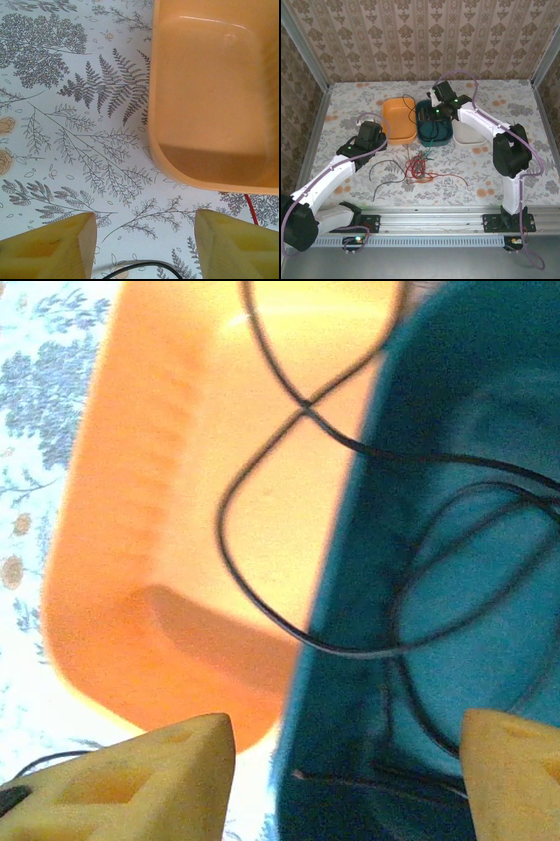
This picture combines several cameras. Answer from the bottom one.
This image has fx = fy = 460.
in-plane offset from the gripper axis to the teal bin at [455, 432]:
right by 5 cm, up by 4 cm
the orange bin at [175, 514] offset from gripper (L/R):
left by 10 cm
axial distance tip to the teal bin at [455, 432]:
14 cm
